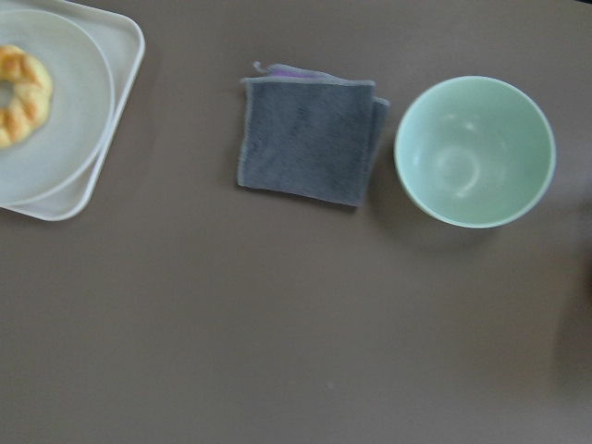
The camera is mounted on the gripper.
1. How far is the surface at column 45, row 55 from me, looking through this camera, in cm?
42.8 cm
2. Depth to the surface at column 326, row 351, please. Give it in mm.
397 mm
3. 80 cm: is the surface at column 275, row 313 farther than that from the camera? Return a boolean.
false
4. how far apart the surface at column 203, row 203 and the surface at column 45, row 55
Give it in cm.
21.9 cm
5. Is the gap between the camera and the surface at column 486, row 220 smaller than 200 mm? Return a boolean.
false
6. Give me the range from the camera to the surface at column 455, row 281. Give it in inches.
15.8 in
